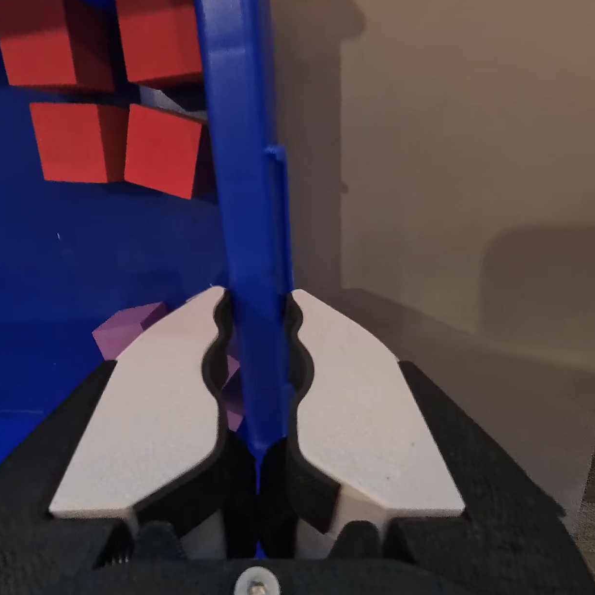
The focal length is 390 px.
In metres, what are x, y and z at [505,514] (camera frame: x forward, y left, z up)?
(0.063, -0.032, -0.035)

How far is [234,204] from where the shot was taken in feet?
0.378

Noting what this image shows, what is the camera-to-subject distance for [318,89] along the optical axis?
0.486 feet

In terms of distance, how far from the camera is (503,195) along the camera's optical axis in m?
0.156

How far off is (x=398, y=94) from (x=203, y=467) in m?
0.139

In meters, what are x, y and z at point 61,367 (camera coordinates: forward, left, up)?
(0.199, 0.130, -0.039)

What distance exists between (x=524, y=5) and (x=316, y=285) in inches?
4.43

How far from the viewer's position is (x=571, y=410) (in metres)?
0.184

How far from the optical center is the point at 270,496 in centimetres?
13.6

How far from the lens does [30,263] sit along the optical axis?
0.179 metres

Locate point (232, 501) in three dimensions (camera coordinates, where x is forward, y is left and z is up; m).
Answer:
(0.129, 0.023, -0.071)

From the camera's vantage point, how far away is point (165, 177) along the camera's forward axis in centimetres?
13.9

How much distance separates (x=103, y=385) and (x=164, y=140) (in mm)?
90

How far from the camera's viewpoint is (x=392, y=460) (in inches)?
2.78

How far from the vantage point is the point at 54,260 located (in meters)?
0.177
